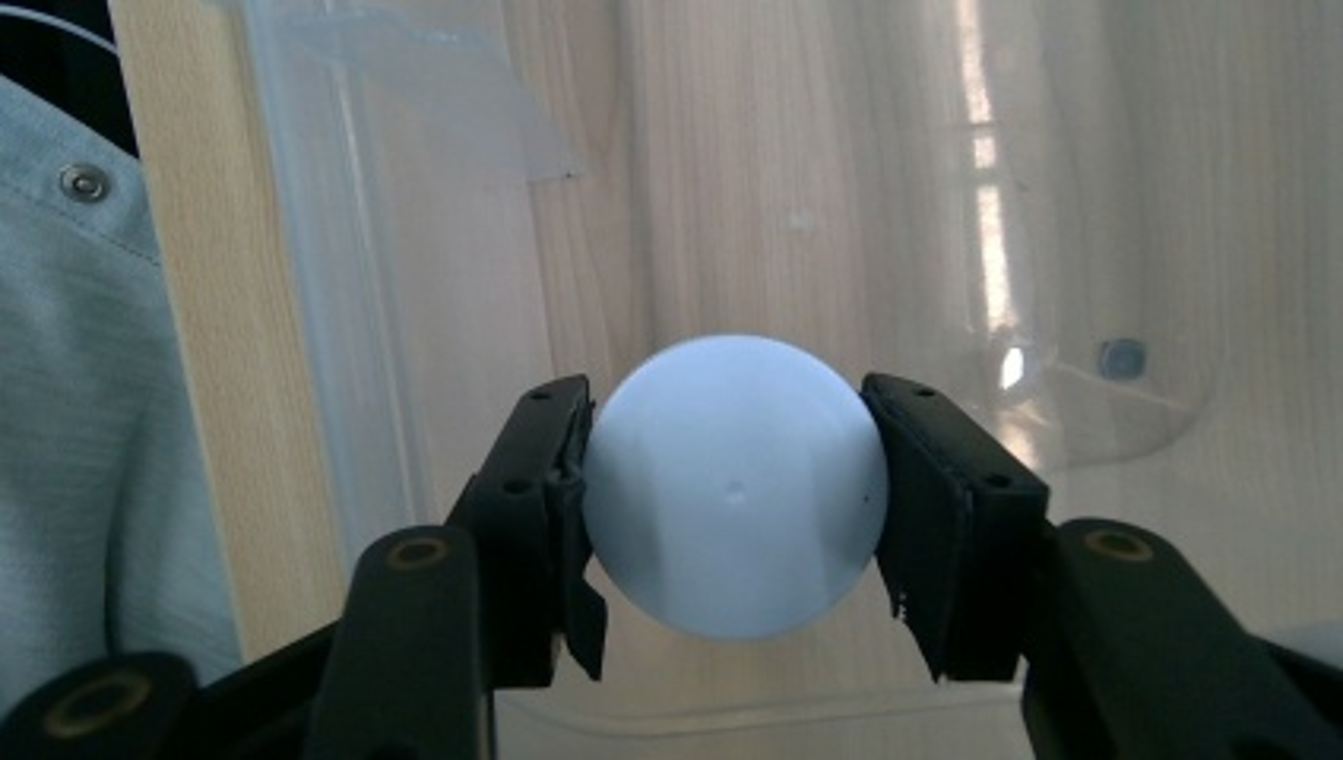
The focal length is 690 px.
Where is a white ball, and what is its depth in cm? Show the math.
Position in the image: (730, 486)
Edge pixels: (736, 337), (736, 638)
Apparent span = 638 − 337 = 301 px
Actual span ≈ 3.9 cm
Distance = focal length × actual span / apparent span = 690 × 3.9 / 301 = 8.9 cm
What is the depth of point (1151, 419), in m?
0.180
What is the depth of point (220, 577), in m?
0.252
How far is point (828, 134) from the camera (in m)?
0.172
